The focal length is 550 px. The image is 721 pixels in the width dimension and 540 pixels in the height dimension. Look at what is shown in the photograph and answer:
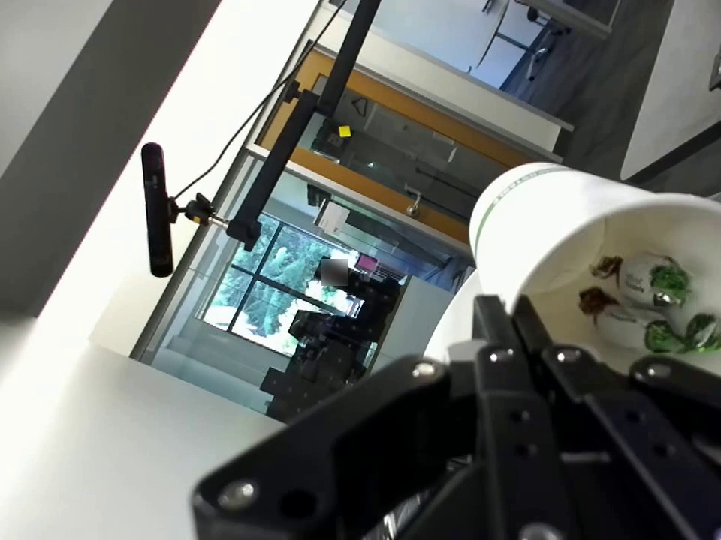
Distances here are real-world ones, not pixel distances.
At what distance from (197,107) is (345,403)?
348.0 cm

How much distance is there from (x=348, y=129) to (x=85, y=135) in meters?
2.221

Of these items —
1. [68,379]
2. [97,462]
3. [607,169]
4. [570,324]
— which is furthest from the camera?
[607,169]

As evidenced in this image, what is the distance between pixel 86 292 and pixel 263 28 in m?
1.867

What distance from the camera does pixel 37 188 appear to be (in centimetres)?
178.6

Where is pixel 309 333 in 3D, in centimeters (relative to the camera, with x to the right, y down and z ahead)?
(-35.8, 45.5, 398.3)

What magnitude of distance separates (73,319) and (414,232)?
209.4 centimetres

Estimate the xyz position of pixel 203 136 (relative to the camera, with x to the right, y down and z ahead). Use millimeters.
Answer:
(-928, -796, 3368)

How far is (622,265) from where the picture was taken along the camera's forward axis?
20.1 centimetres

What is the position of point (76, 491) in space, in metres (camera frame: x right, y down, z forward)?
(-0.482, 0.379, 0.977)

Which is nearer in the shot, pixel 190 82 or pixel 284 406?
pixel 190 82

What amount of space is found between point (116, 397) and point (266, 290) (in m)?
2.716

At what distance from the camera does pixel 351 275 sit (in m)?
4.046

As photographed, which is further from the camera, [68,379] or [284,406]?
[284,406]

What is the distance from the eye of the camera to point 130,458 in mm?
1195

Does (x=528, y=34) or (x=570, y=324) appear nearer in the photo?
(x=570, y=324)

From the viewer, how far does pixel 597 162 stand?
3.033 meters

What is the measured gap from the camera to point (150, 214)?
716 mm

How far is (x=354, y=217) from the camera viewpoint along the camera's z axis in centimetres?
397.2

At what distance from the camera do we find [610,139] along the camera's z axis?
117.59 inches

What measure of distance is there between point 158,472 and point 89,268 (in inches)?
87.29

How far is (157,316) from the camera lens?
11.908 ft

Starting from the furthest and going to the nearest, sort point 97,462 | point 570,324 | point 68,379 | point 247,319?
point 247,319 → point 68,379 → point 97,462 → point 570,324
